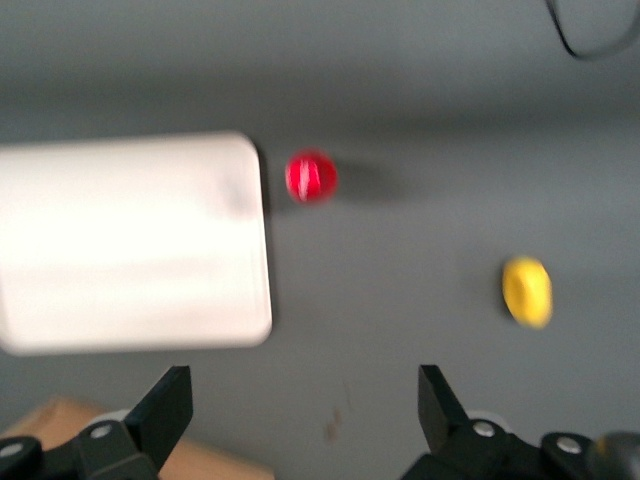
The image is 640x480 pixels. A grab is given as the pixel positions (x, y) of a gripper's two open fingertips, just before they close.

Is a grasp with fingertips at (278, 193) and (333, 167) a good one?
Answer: Yes

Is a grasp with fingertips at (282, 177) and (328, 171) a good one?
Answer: Yes

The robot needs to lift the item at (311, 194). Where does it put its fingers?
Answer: [[278, 180], [333, 178]]

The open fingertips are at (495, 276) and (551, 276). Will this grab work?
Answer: Yes

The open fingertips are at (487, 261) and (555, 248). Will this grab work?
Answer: No

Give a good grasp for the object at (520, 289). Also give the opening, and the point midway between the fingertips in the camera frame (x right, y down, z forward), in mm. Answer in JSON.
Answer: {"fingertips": [[489, 295], [557, 286]], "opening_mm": 88, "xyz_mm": [256, 65, 493]}

